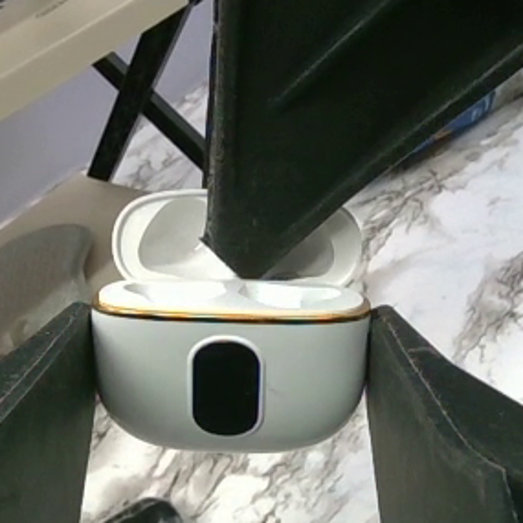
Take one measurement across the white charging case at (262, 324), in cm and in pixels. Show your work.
Actual size ≈ 5.0 cm
Edge pixels: (94, 311), (365, 333)
Apparent size = √((365 − 94)² + (333 − 311)²) = 272 px
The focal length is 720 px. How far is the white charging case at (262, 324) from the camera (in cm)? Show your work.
Distance = focal length × actual size ÷ apparent size = 720 × 5.0 ÷ 272 = 13.2 cm
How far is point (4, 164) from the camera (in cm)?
74.6
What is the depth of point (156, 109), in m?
0.617
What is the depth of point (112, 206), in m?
0.671
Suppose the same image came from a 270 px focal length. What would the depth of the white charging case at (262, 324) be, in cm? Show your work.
Distance = focal length × actual size ÷ apparent size = 270 × 5.0 ÷ 272 = 5.0 cm
